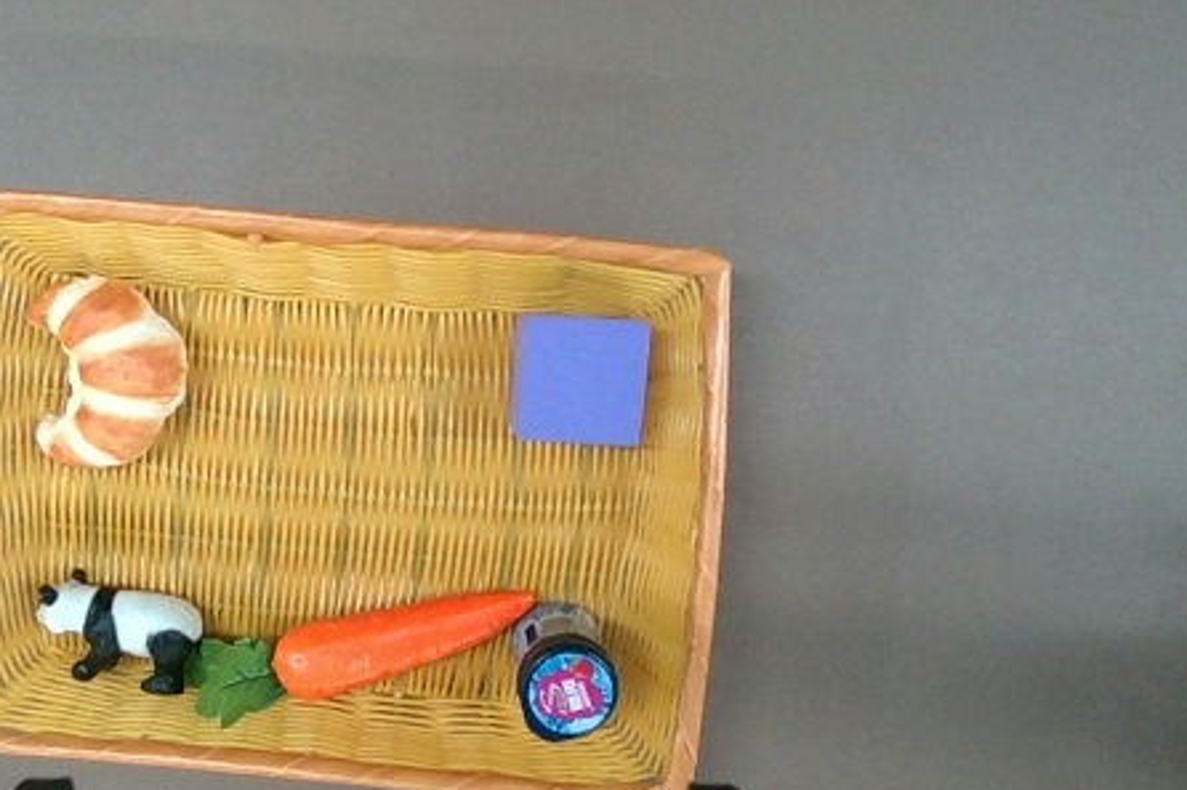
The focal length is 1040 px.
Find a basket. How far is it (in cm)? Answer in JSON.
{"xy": [339, 469], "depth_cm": 56.8}
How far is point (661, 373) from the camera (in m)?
0.54
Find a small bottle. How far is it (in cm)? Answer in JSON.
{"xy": [570, 684], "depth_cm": 49.1}
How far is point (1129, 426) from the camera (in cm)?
56.7
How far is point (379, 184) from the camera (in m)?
0.56
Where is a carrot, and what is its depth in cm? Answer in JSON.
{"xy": [334, 655], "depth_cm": 54.5}
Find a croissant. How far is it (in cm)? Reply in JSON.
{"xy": [126, 352], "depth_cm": 51.3}
